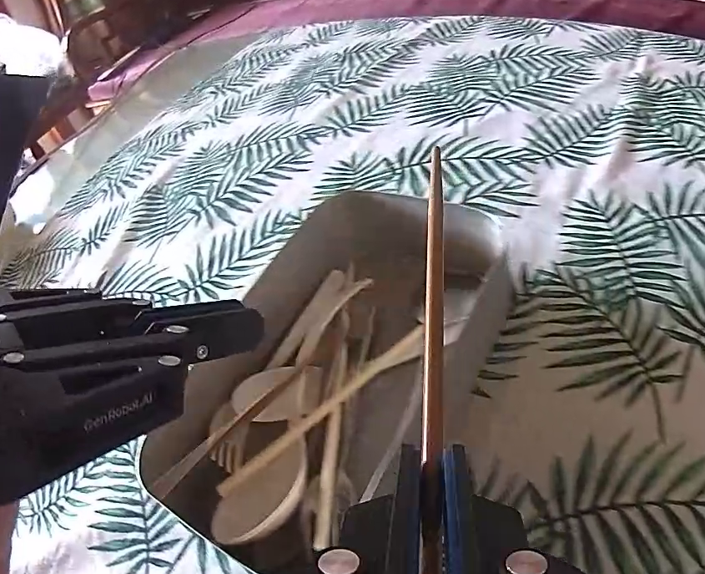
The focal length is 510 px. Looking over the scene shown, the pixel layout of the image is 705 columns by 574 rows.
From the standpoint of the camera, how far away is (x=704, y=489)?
0.601 ft

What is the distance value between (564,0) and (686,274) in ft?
2.923

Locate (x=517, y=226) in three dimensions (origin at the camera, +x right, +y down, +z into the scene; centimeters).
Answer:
(10.8, -4.1, 32.8)

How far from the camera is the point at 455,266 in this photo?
1.005ft

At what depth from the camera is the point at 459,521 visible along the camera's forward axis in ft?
0.288

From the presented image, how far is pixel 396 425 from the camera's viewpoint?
0.838 ft

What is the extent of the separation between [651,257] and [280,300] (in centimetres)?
22.8

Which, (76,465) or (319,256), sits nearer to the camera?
(76,465)

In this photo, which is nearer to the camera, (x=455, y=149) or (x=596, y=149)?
(x=596, y=149)

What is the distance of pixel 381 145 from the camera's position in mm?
442

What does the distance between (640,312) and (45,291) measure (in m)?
0.302

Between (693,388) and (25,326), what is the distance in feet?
1.001

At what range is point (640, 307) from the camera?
0.853 feet

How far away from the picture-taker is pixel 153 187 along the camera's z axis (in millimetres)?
529

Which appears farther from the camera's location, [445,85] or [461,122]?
[445,85]

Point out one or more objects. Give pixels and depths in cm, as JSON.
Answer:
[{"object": "slim brown chopstick", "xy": [432, 307], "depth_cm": 14.9}]

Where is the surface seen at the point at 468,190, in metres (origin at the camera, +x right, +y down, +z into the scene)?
(0.083, -0.072, 0.365)

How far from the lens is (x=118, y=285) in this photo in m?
0.430
